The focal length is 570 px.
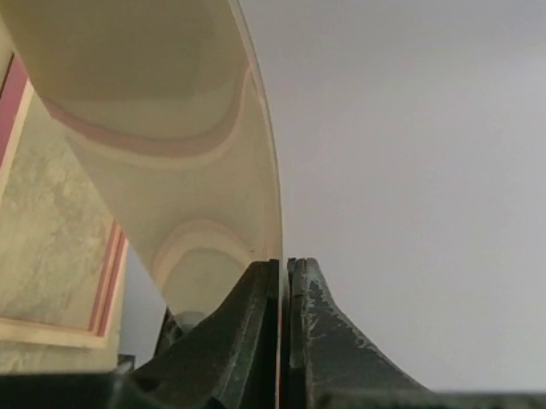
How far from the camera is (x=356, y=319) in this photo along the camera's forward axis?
2.890 feet

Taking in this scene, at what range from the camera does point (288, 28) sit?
86.9 cm

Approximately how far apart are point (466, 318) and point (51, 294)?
0.578 meters

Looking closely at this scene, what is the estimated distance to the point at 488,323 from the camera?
0.850 meters

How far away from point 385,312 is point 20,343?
501 mm

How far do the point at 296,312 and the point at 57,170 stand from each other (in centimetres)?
60.9

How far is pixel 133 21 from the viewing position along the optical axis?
0.143m

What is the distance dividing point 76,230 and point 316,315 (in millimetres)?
668

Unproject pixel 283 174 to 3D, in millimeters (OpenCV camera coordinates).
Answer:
(18, -47, 883)

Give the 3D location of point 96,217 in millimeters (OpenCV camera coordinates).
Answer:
(-230, 16, 771)

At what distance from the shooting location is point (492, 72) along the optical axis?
32.45 inches

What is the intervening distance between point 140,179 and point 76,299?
62.1 cm

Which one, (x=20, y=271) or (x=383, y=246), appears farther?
(x=383, y=246)

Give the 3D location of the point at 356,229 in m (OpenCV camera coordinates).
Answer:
(0.129, 0.037, 0.871)

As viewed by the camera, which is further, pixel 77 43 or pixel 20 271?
pixel 20 271

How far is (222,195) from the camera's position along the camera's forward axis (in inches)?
6.27

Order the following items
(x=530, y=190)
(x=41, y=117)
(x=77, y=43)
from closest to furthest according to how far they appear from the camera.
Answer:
(x=77, y=43) → (x=41, y=117) → (x=530, y=190)

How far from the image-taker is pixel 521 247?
83.4 cm

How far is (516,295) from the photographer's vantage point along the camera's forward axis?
0.840 m

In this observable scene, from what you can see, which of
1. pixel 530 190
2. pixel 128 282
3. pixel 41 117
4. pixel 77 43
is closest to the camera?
pixel 77 43

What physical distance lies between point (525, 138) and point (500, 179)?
0.072 metres

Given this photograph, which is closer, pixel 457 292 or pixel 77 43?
pixel 77 43

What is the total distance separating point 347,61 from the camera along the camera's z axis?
0.858 m
